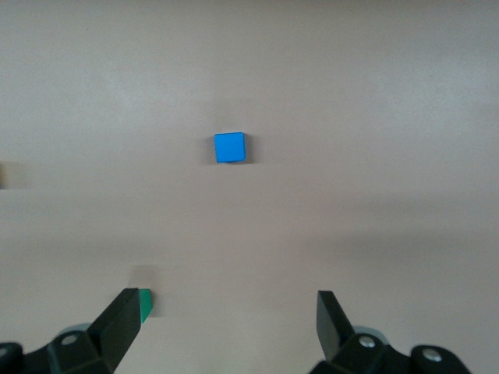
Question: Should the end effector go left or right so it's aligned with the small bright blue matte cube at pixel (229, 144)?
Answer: Left

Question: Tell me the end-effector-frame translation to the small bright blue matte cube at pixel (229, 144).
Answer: Left by 2.3 centimetres, up by 9.3 centimetres and forward by 36.9 centimetres

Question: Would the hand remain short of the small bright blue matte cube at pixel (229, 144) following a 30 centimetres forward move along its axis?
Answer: Yep

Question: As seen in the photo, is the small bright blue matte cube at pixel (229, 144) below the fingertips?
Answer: Nope

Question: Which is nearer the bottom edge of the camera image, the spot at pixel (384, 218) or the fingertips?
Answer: The fingertips

